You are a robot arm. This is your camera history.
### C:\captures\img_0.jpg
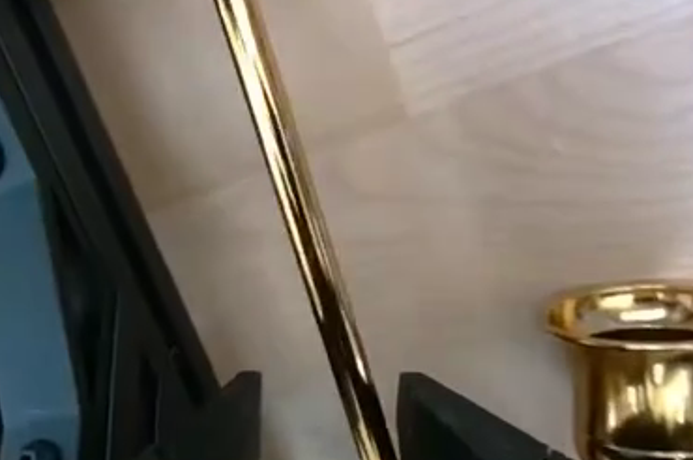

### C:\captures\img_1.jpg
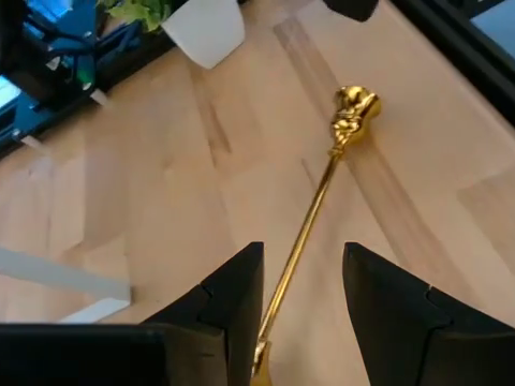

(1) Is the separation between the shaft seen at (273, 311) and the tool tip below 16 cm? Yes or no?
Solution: Yes
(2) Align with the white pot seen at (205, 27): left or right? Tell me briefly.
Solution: Left.
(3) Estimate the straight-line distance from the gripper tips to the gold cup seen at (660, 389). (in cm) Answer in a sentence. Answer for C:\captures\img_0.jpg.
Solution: It measures 5 cm.
